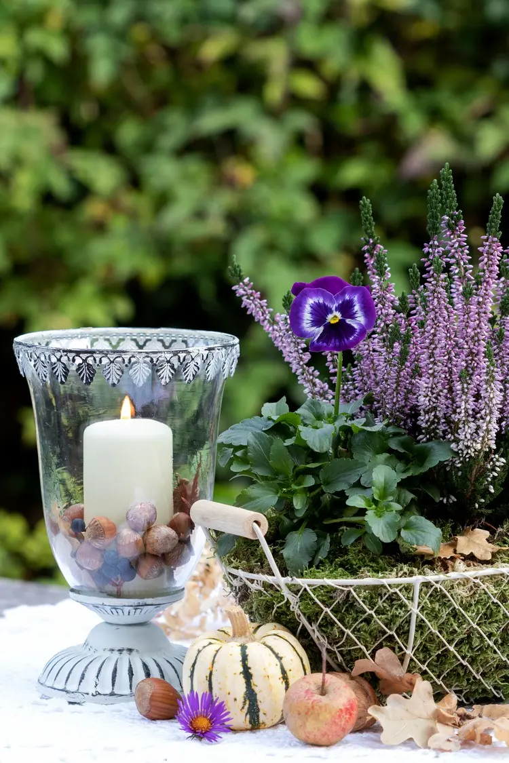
Next, the distance between the red apple near 319,709 and the glass hurricane candle holder near 124,484. Answer in centimetres.
=> 18.0
Judge whether the white pillar candle near 127,468 lies more than 100cm away from the camera.
=> No
Please report the distance between the lens and the red apple near 319,709. Answer in centimetres.
=> 74.9
depth of the striped mini pumpkin near 246,669
Answer in centimetres.
=> 77.6
